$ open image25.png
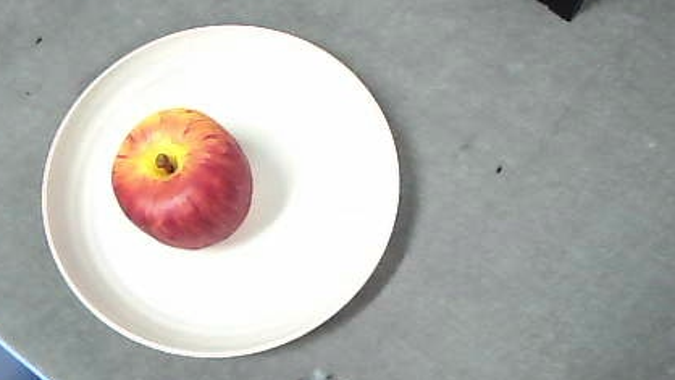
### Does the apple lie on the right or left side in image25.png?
left

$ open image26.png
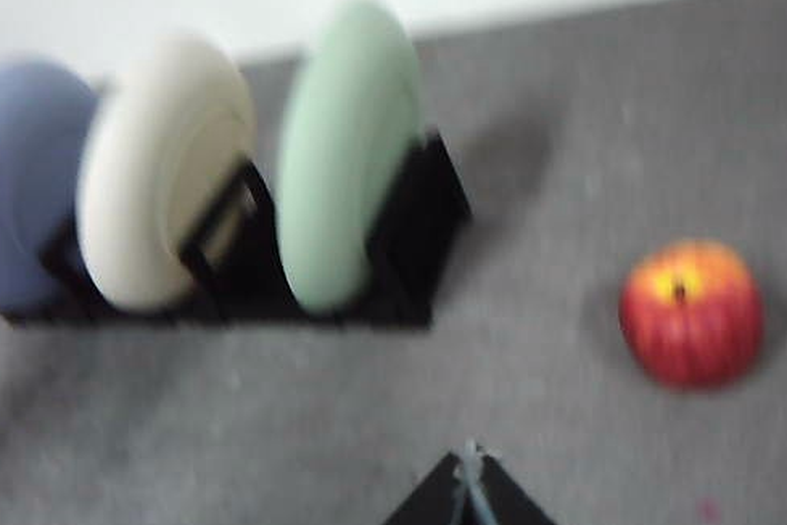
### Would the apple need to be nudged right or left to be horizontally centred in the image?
left

